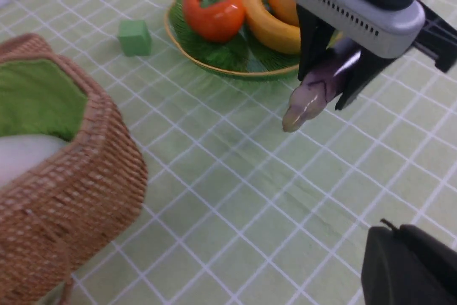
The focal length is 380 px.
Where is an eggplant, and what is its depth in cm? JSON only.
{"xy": [323, 84], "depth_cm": 31.1}
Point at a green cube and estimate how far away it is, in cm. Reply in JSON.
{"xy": [133, 33], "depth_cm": 49.4}
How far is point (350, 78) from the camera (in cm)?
31.5
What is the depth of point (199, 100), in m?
0.471
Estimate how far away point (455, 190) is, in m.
0.407
